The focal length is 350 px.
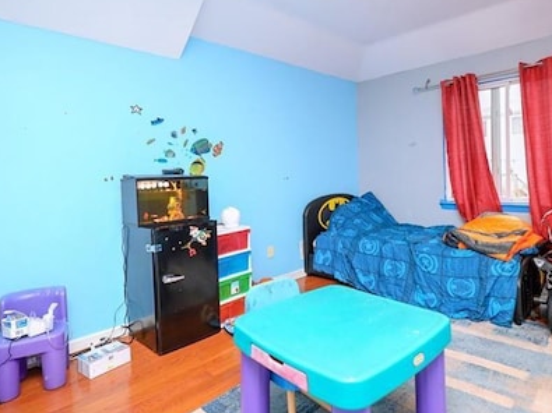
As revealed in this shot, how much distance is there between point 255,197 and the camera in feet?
11.6

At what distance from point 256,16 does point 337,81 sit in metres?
1.60

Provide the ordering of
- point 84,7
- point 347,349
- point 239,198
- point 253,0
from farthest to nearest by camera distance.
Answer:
point 239,198, point 253,0, point 84,7, point 347,349

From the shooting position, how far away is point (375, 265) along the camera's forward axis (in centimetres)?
328

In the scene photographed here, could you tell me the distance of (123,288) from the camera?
2.82 m

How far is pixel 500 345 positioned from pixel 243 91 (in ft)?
9.63

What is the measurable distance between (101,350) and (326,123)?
313 cm

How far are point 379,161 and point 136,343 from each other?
3262mm

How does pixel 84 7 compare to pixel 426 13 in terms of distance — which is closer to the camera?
pixel 84 7

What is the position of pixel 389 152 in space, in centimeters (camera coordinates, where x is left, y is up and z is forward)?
(-143, 68, 428)

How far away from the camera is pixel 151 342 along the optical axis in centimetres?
258

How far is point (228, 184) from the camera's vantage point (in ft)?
10.9

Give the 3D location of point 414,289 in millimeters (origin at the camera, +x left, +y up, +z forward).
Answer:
(-1207, -710, 2995)

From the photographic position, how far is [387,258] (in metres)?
3.19

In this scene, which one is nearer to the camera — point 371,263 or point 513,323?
point 513,323

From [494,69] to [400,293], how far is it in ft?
7.91

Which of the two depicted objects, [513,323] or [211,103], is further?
[211,103]

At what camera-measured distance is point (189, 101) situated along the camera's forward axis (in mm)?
3034

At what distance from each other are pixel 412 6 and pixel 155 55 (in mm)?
2218

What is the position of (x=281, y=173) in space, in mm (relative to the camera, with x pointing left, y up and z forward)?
(-79, 360, 3751)

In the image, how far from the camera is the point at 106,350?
241 cm

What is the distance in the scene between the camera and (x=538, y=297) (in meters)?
2.36

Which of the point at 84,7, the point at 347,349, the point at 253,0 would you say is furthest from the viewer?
the point at 253,0
